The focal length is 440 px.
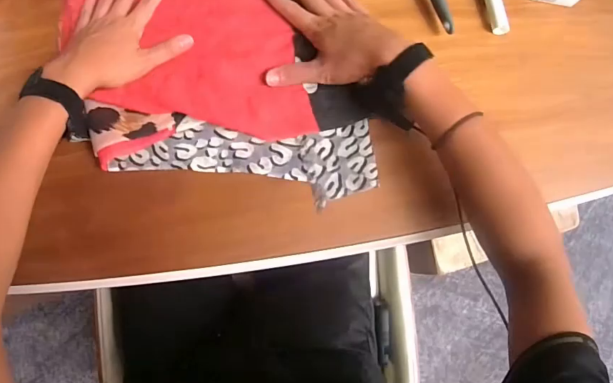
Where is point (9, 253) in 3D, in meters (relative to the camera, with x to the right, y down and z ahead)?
(-0.239, 0.053, 0.295)

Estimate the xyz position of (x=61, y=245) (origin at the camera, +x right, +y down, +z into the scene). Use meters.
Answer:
(-0.287, 0.067, 0.459)

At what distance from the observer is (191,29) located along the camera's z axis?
0.469 metres

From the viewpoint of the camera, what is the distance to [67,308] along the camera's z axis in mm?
1106

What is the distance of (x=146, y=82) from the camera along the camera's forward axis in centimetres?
45.1

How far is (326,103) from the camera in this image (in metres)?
0.481

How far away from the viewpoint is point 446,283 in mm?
1234

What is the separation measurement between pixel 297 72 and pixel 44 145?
0.883 ft

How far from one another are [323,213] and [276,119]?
112mm

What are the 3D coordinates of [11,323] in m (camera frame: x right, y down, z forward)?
(-0.869, 0.414, 1.060)

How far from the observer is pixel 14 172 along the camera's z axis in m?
0.297

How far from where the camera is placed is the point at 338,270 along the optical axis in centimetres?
61.2

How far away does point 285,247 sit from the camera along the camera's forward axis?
46.6 centimetres

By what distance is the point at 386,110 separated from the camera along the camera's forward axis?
18.72 inches

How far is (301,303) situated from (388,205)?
0.675 feet
